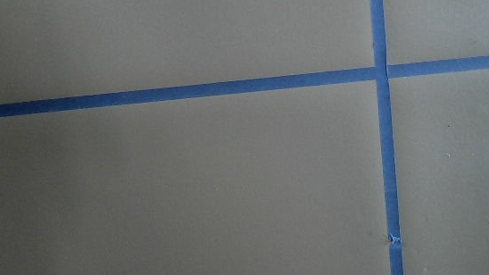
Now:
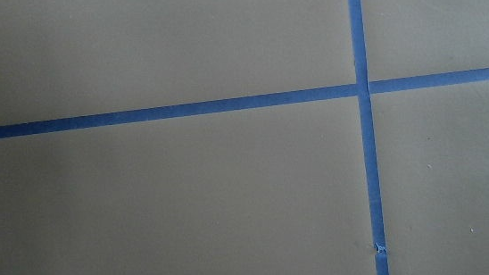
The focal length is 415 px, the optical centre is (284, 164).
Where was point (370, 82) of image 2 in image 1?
[389, 66]
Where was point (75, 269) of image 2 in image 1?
[77, 254]
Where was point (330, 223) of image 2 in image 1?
[343, 212]
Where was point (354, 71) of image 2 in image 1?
[373, 54]
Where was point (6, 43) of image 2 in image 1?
[7, 16]
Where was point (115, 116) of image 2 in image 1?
[121, 96]
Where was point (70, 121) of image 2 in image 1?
[73, 101]
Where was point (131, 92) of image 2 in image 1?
[138, 71]
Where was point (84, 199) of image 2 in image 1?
[87, 182]
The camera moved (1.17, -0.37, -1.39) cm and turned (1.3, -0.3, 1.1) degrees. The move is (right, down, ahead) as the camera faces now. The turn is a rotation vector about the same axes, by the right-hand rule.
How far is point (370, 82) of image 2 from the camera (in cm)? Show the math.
Match in image 1: (389, 66)
Lens distortion: small
Corrected for the turn = (389, 66) rotated by (-1.3, 0.3, -1.1) degrees = (389, 74)
Shift in x = 389 - 370 = 19 px
Pixels from centre = 389 - 284 = 105 px
Depth = (focal length · move right - pixels from centre · move ahead) / shift = (415 · 1.17 - 105 · (-1.39)) / 19 = (485.55 - (-145.95)) / 19 = 631.5 / 19 = 33.2 cm
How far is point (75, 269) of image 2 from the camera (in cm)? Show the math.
Match in image 1: (77, 254)
Lens distortion: small
Corrected for the turn = (77, 254) rotated by (-1.3, 0.3, -1.1) degrees = (80, 268)
Shift in x = 80 - 75 = 5 px, too small to triangulate
Depth ≈ 34.9 cm
